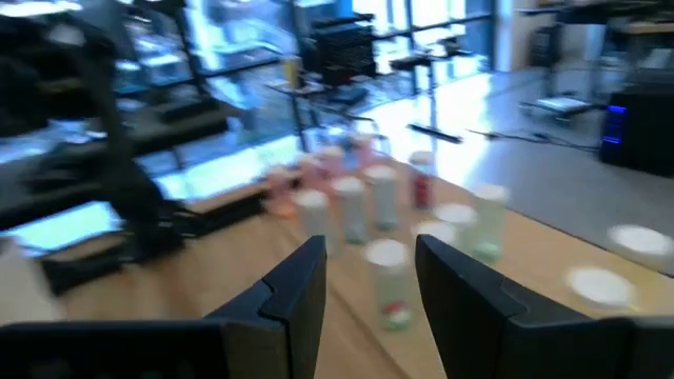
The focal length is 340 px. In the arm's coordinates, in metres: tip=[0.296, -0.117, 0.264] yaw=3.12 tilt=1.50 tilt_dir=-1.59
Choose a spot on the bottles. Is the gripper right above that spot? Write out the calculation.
Bottles: pixel (389, 279)
Spot straight below the gripper: below the image
Error right in the image ≈ 0.006 m
Error up in the image ≈ 0.082 m
Image right, in the arm's axes = (cos(yaw), sin(yaw)) = (cos(3.12), sin(3.12)) = (-1.000, 0.022)
Image up, in the arm's axes = (-sin(yaw), cos(yaw)) = (-0.022, -1.000)
Move = error right × image right + error up × image up = 0.006 × (-1.000, 0.022) + 0.082 × (-0.022, -1.000) = (-0.008, -0.082) m
Target = tip + move = (0.296, -0.117) + (-0.008, -0.082) = (0.288, -0.199) m
Length of the move = √((-0.008)² + (-0.082)²) = 0.082 m
Lined up (within 0.02 m)? 0.082 ≥ 0.02, so no
